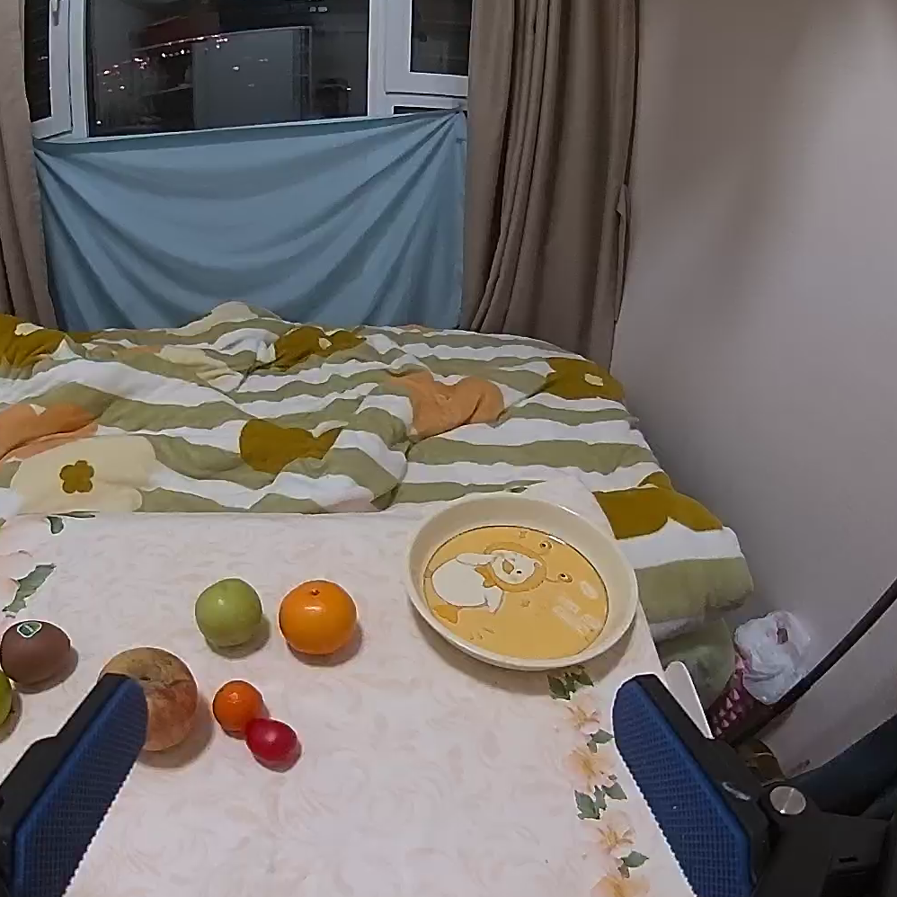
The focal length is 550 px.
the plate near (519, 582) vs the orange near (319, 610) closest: orange
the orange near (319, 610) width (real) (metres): 0.058
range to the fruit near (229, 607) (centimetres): 39.7
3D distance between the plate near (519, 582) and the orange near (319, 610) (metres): 0.182
